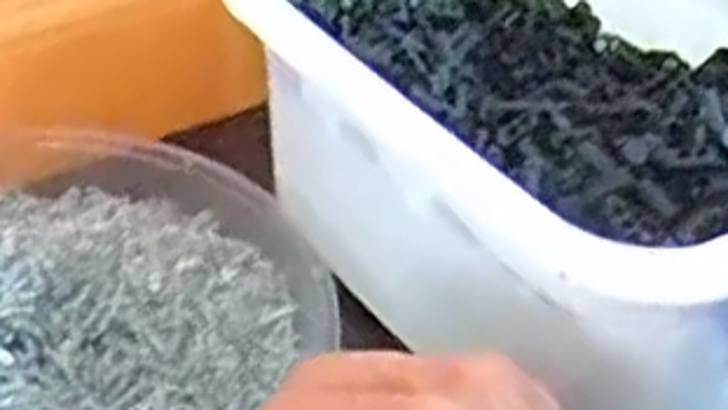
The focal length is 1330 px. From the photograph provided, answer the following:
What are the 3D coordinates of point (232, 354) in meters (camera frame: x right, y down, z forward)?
(-0.049, 0.056, 0.494)

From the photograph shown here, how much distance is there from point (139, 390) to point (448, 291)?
0.12 metres

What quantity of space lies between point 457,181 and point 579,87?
5.92 inches

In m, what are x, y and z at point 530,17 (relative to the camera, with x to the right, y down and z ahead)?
(0.076, -0.085, 0.608)

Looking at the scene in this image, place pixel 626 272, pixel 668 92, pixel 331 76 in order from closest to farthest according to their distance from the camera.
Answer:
pixel 626 272, pixel 331 76, pixel 668 92

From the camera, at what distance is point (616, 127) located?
1.668 feet

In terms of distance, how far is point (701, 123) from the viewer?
492mm

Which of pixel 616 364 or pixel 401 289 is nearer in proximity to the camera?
pixel 616 364

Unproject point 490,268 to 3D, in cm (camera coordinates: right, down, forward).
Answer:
(4.2, 2.1, 43.9)

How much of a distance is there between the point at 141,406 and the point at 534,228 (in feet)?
0.52

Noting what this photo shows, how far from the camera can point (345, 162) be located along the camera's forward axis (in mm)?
493

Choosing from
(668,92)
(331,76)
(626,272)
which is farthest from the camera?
(668,92)

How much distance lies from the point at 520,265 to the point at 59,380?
6.80 inches

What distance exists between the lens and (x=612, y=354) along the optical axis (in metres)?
0.43

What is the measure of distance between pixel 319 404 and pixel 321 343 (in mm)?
141

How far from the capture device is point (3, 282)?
1.579ft

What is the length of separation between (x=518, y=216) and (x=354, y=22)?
0.516 feet

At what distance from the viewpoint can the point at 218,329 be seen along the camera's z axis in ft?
1.63

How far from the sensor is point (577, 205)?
1.574 ft

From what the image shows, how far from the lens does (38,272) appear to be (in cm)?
48.9

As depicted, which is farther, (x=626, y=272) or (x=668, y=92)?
(x=668, y=92)

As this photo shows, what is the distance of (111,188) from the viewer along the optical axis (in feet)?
1.87
